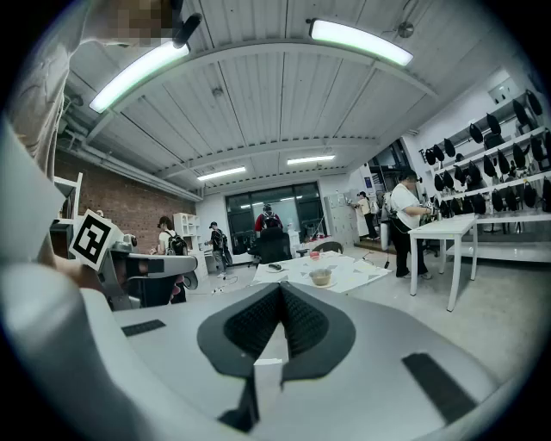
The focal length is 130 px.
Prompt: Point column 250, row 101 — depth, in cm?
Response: 149.6

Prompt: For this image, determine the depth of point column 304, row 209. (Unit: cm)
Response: 455.1

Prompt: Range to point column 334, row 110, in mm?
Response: 1821

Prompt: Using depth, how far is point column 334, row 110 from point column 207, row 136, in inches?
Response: 92.1

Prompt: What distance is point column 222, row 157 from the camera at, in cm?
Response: 252.5

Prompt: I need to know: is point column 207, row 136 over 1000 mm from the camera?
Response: Yes

